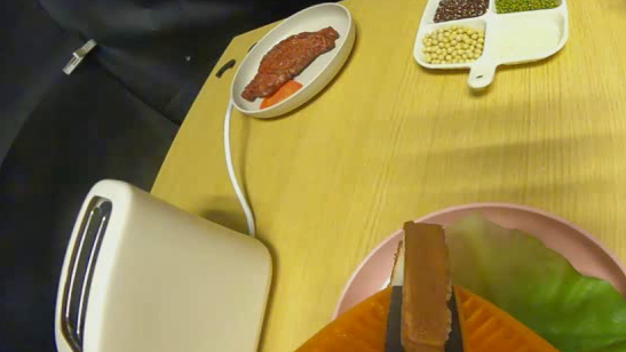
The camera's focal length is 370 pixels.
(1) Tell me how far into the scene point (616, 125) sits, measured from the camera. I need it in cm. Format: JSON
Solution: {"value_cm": 21.3}
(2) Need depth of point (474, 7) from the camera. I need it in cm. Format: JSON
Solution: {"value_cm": 35.5}
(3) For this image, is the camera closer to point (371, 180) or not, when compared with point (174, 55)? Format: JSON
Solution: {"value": true}
